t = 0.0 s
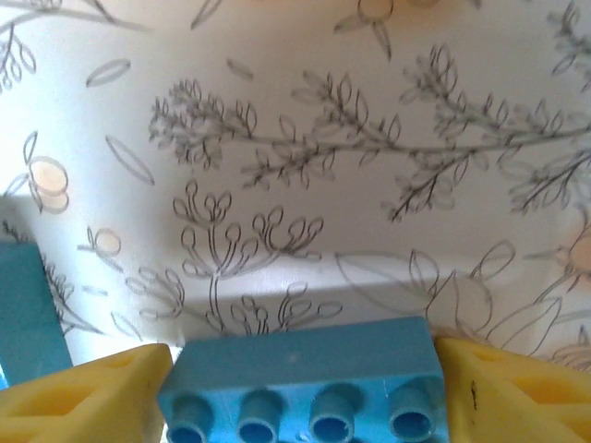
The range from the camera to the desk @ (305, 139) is 3.0 inches.
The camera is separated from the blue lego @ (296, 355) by 3.4 inches.
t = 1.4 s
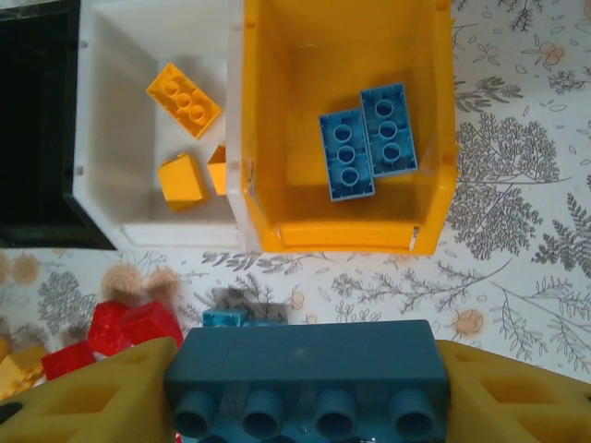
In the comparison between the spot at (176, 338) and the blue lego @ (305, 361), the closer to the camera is the blue lego @ (305, 361).
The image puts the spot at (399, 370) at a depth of 2.7 inches.
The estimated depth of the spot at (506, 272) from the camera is 10.3 inches.
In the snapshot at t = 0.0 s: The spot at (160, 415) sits 3.3 inches from the camera.
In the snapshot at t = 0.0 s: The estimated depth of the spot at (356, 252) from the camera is 3.3 inches.
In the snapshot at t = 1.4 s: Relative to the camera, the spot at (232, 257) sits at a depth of 11.9 inches.
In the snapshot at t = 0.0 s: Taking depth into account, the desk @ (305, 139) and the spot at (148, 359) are 2.4 inches apart.
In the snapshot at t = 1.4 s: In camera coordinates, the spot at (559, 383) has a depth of 2.7 inches.
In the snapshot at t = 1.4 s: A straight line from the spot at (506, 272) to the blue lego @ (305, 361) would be 9.6 inches long.
